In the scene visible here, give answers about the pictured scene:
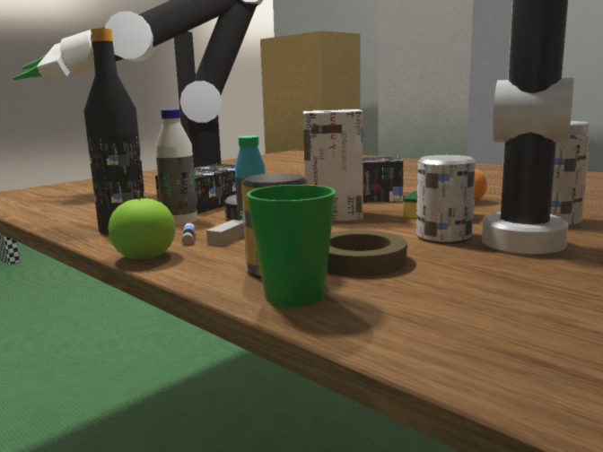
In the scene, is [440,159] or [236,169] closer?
[440,159]

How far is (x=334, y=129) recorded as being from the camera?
2.730 feet

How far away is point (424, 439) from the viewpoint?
1356 millimetres

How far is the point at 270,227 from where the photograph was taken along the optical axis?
0.50 metres

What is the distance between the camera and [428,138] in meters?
2.39

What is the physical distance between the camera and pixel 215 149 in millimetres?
1190

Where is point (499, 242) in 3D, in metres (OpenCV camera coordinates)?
(0.245, 0.020, 0.679)

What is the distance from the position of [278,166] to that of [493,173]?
22.34 inches

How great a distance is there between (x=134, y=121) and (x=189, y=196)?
147 mm

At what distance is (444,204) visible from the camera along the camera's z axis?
2.327 feet

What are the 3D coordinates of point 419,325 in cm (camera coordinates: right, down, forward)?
(10.4, 8.8, 48.0)

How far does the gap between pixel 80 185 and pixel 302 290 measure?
37.83 inches

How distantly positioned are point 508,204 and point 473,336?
28.1 cm

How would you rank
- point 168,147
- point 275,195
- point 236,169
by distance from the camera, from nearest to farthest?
point 275,195, point 236,169, point 168,147

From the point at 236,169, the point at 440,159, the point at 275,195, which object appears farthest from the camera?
the point at 236,169

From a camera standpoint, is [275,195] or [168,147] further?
[168,147]

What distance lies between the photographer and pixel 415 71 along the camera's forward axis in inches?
93.44

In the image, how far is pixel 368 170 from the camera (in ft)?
3.24

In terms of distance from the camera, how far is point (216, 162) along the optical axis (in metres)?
1.20

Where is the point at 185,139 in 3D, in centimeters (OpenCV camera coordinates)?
(-18.6, -13.8, 86.3)

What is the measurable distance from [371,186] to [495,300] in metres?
0.49

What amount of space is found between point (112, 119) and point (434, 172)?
46.3 centimetres
